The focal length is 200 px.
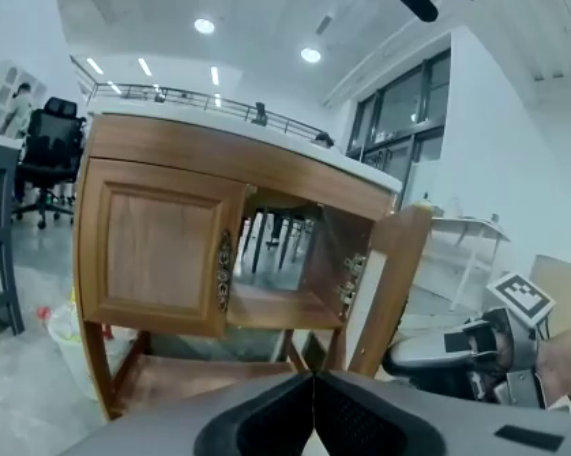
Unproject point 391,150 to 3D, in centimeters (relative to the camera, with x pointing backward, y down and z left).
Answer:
(-411.8, -177.7, -224.5)

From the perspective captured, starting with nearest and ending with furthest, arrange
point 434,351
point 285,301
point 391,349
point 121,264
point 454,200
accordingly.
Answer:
1. point 434,351
2. point 391,349
3. point 121,264
4. point 285,301
5. point 454,200

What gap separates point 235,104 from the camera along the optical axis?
6.133 m

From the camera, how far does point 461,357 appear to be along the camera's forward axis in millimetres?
112

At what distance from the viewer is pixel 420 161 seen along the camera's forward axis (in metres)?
3.341

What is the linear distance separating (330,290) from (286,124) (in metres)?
6.912

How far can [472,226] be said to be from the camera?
1.357 m

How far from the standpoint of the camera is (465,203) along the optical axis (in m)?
2.000

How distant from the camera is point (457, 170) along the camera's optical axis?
2204 mm

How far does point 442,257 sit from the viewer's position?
1.907 meters

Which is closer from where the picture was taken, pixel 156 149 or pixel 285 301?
pixel 156 149

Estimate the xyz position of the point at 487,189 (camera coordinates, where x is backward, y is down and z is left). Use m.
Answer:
(-1.761, -0.566, -2.287)

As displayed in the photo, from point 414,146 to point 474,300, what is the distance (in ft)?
10.120

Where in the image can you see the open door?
(391, 283)

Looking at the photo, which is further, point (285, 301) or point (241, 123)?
point (285, 301)

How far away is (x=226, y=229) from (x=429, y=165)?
386.2 centimetres

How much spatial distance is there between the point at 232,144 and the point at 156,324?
335mm

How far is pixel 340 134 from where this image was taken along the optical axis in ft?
19.867
